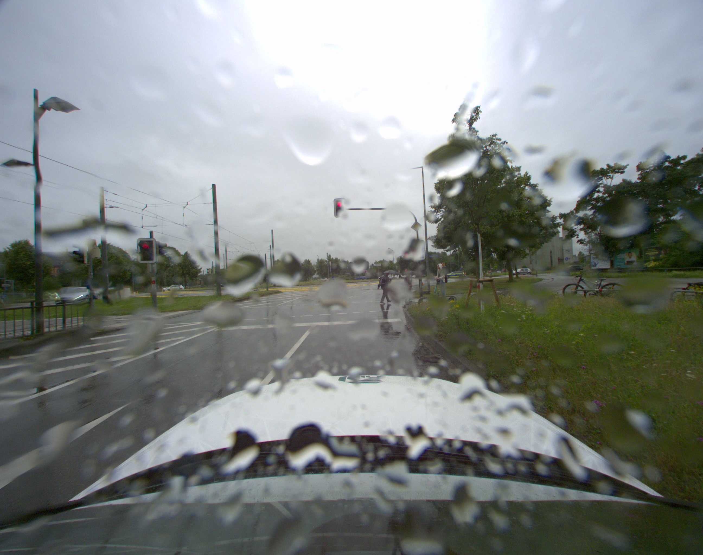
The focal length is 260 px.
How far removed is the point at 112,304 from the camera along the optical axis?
61.8 feet

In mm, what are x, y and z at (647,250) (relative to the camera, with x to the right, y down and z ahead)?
(38504, -3314, 34833)

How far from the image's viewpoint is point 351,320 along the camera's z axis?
8977 mm

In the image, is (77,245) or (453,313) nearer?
(453,313)

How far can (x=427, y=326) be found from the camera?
6421 mm

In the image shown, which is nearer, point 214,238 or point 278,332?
point 278,332

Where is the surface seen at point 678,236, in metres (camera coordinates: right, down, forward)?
(36.38, -4.35, 29.68)

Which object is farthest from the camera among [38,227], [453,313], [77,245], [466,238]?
[466,238]

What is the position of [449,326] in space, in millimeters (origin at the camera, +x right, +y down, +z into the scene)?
(1814, 987, 5152)

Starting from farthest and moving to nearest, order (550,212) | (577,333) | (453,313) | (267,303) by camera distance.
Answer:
1. (550,212)
2. (267,303)
3. (453,313)
4. (577,333)

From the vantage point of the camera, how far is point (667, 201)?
1360 inches

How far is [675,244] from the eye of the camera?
29138mm

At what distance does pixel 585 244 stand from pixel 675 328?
47541 mm

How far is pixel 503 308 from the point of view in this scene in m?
5.94

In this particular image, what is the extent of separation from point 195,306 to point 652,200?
178 feet

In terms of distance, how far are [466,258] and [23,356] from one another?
32.0 meters

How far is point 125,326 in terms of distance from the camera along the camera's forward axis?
8.80m

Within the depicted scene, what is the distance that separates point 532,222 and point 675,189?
25366mm

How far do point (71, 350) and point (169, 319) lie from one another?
4.30 metres

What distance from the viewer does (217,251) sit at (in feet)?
65.1

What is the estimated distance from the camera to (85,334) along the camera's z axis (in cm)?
716

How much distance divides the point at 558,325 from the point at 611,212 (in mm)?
51220

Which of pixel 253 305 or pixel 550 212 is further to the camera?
pixel 550 212
